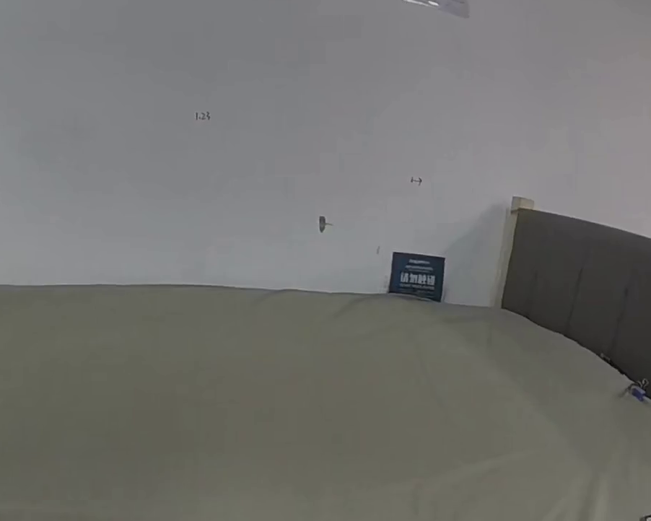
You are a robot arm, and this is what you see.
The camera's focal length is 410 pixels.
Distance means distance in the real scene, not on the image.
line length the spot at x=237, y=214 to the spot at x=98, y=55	605 mm.
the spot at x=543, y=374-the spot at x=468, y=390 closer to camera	The spot at x=468, y=390.
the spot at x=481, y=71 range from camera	1200 mm.
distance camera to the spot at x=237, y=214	1113 mm.
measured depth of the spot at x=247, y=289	1058 mm.
